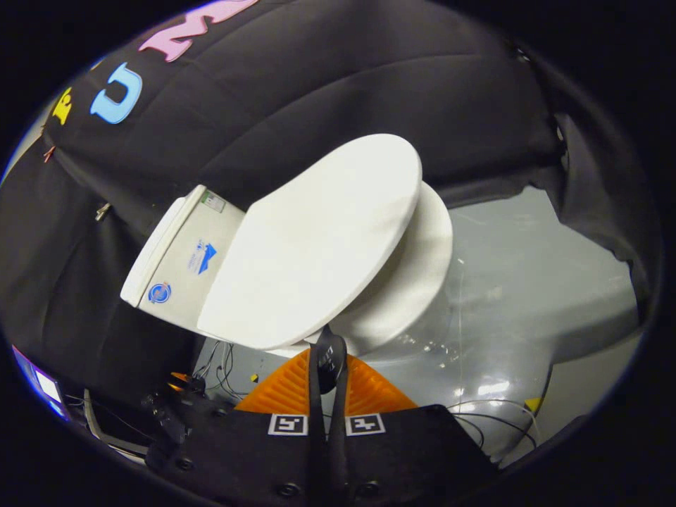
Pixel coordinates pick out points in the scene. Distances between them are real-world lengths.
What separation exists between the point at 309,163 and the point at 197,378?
138.0 centimetres

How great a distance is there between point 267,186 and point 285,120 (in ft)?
0.96

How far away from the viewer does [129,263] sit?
2.843ft

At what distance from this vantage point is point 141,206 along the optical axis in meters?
0.86

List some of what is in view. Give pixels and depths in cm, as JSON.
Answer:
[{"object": "tank", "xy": [181, 257], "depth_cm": 41.3}]

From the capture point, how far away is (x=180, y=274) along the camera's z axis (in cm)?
40.4

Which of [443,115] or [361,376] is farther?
[443,115]

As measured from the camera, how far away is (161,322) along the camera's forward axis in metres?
0.99

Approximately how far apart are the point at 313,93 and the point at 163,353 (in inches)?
61.57

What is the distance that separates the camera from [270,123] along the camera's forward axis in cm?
52.2

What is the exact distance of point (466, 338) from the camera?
0.41m

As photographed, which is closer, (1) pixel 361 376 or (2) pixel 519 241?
(1) pixel 361 376

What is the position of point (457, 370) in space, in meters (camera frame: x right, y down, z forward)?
(0.257, 0.279, 0.380)

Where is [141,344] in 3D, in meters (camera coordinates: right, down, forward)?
(-1.089, 0.572, 0.833)

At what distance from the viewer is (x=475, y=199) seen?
600 mm

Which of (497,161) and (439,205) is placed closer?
(439,205)

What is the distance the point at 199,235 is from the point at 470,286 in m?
0.65

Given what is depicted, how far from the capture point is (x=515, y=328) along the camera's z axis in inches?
14.08
